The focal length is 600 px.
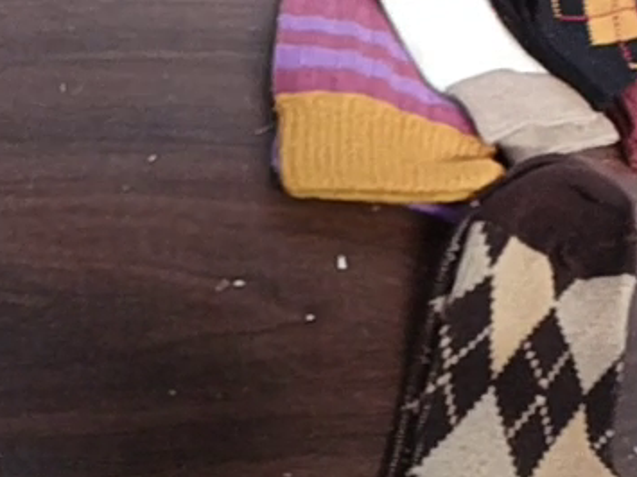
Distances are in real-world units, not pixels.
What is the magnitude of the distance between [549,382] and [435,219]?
0.224 feet

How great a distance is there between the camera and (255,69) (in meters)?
0.217

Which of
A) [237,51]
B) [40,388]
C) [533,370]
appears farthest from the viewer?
[237,51]

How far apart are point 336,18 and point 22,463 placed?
184 mm

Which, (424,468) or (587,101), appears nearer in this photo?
(424,468)

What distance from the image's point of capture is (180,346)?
0.172 meters

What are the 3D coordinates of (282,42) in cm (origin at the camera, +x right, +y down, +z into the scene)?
(-1.2, -7.0, 20.7)

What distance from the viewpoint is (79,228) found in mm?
179

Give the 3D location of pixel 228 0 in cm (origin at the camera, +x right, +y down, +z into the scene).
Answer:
(-3.4, -9.5, 22.8)

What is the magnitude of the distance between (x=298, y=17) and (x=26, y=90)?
0.102 metres

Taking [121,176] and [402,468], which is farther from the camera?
[121,176]

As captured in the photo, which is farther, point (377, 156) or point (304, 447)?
point (377, 156)

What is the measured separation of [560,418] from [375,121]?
116 millimetres

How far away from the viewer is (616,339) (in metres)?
0.194

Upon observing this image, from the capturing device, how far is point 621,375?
0.204 meters

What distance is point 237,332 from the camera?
17.8cm

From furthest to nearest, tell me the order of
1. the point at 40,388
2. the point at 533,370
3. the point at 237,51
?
the point at 237,51 > the point at 533,370 > the point at 40,388

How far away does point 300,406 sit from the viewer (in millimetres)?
174

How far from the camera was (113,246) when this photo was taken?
0.179 m

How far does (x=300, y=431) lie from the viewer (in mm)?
171

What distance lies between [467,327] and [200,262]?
0.084 metres

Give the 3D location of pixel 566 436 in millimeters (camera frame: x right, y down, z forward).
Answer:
(82, 63, 179)

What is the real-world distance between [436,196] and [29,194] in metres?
0.132
